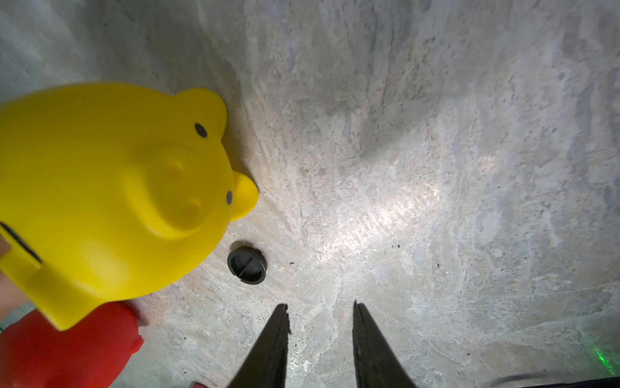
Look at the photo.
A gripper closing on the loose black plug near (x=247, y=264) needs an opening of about 3.9 centimeters.
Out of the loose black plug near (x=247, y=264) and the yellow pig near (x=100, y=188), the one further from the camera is the loose black plug.
